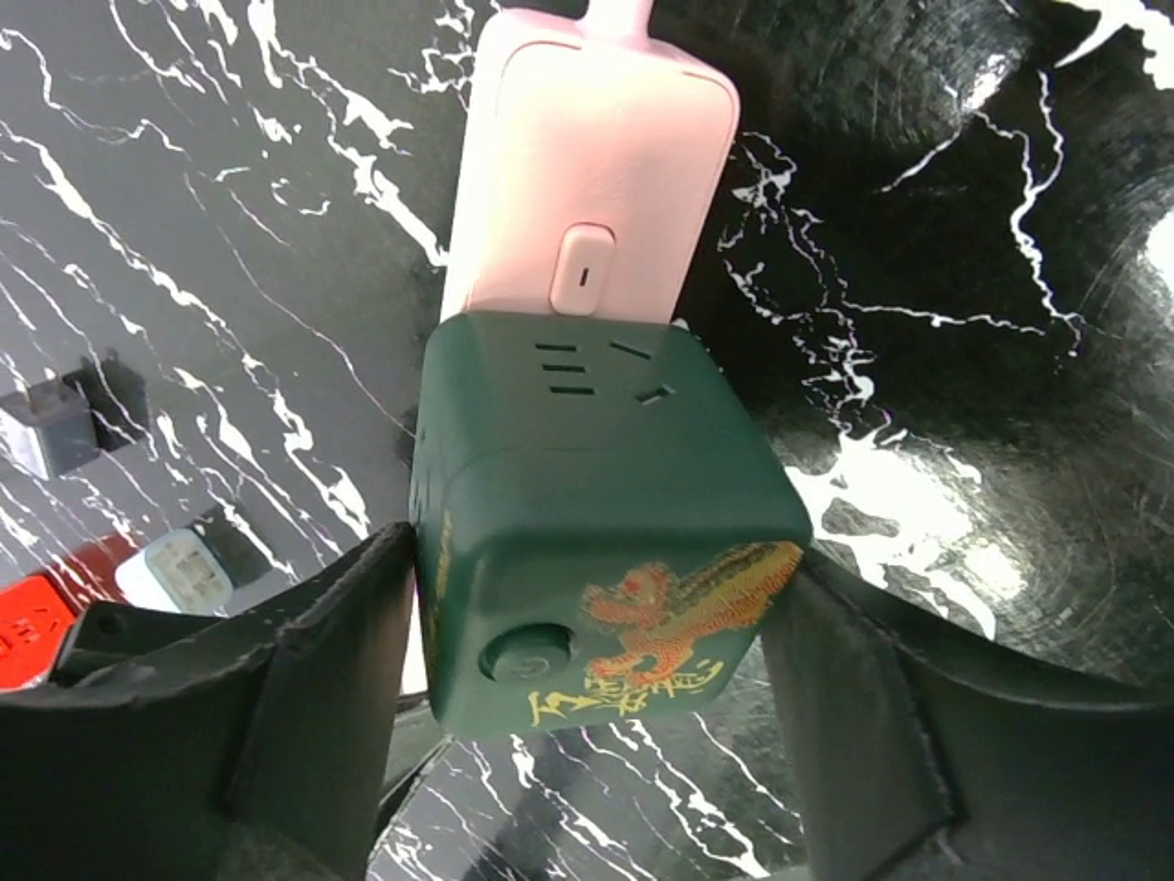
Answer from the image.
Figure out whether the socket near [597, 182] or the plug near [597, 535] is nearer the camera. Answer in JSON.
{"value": "plug"}

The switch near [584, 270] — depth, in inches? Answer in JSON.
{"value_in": 5}

